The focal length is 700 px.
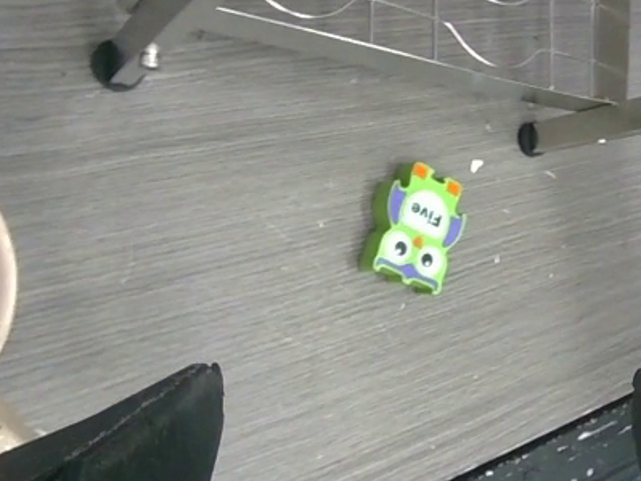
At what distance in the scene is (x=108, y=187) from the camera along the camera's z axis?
353mm

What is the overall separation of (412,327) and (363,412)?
5.9cm

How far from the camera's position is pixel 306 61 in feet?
1.30

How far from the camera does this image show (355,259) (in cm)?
40.6

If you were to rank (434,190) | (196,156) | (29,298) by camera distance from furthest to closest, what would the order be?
1. (434,190)
2. (196,156)
3. (29,298)

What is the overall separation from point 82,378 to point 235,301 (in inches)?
3.19

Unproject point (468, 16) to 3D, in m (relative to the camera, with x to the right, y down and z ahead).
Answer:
(0.096, -0.143, 0.445)

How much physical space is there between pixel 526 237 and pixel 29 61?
0.994 ft

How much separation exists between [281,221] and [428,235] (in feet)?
0.28

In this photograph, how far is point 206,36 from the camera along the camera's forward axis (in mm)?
376

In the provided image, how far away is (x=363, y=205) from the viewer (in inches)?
16.11

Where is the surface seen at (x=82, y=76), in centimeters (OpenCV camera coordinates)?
(-10.8, -7.5, 35.1)

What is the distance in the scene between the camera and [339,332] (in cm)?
40.0

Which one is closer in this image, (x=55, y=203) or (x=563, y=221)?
(x=55, y=203)

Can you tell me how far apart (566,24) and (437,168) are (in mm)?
156

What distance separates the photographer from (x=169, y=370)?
1.183 feet

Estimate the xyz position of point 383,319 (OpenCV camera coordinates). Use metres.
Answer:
(0.038, 0.047, 0.412)

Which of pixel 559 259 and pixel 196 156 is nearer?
pixel 196 156

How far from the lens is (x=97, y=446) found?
101 millimetres

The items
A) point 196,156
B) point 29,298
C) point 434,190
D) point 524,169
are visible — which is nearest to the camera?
point 29,298

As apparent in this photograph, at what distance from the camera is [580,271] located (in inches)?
18.92

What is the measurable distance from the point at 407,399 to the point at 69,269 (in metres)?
0.20

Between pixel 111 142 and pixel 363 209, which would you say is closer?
pixel 111 142
